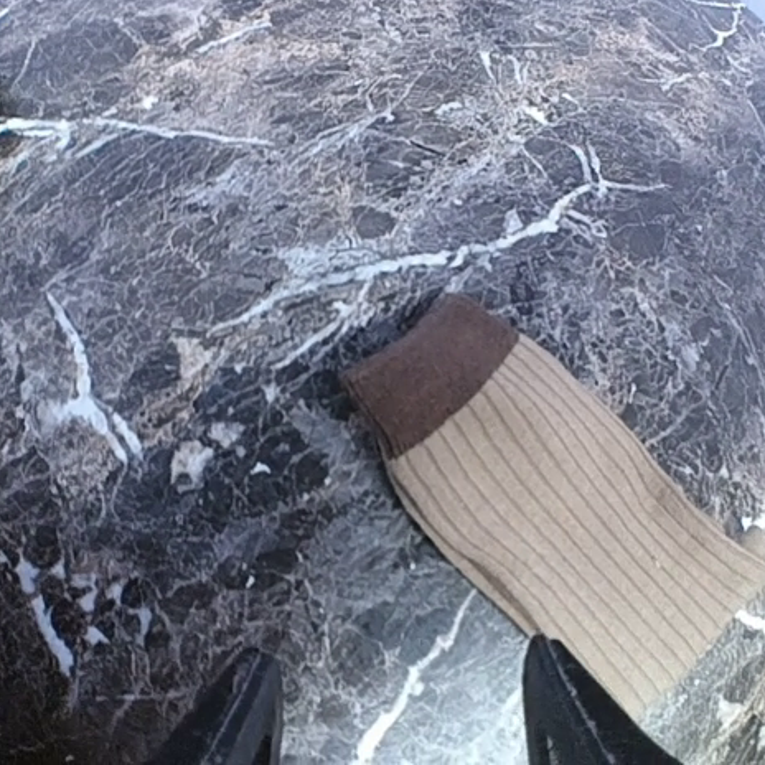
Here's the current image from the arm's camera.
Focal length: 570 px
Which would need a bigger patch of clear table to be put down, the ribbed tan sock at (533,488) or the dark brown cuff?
the ribbed tan sock
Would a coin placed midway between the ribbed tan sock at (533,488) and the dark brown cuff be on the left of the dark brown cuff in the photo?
no
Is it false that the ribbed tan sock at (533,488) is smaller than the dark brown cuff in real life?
yes
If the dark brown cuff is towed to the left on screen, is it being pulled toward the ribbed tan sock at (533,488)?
no
